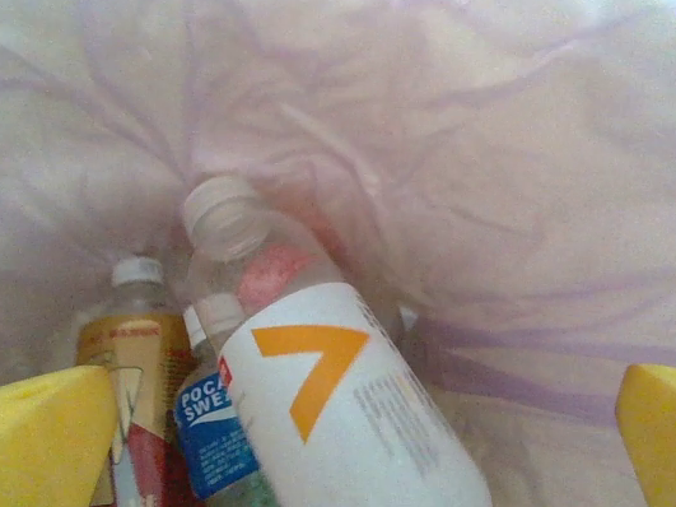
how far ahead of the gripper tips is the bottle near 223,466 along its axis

7.6 cm

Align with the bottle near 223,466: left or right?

Left

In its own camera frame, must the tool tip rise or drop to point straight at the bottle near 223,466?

Down

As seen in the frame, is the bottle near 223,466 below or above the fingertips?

Below

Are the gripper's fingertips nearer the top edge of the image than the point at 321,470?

Yes

